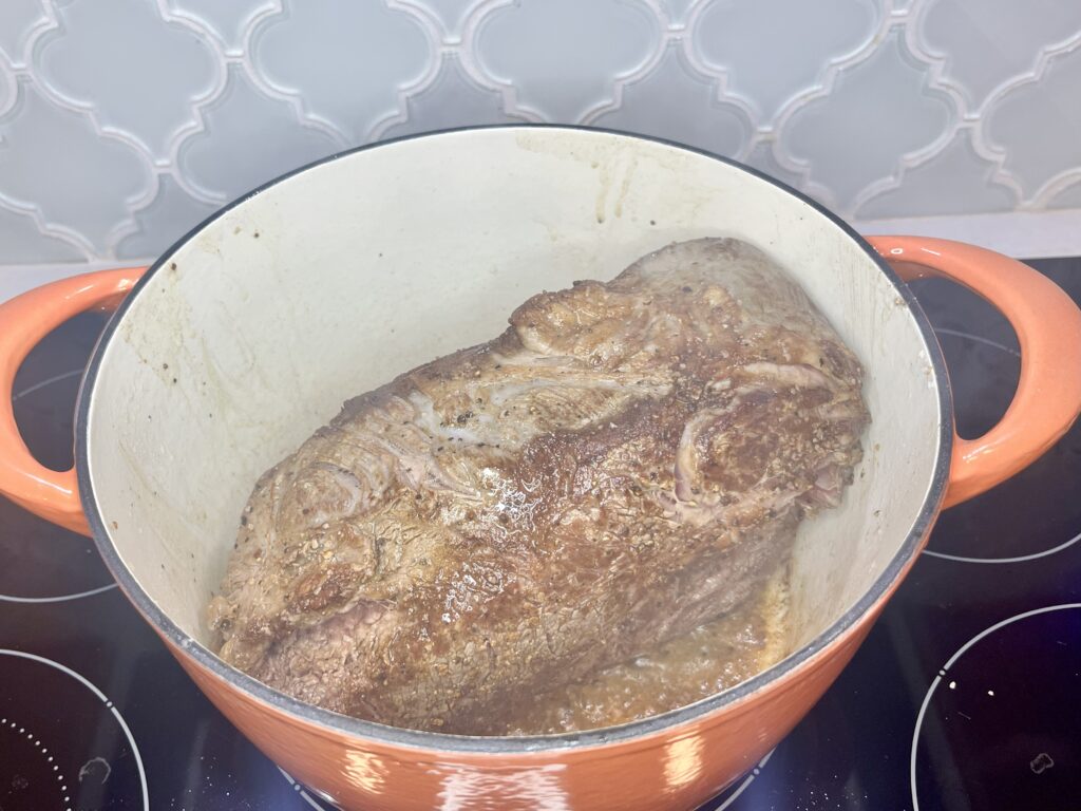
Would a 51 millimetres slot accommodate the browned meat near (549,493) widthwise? no
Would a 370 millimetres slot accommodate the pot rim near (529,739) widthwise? yes
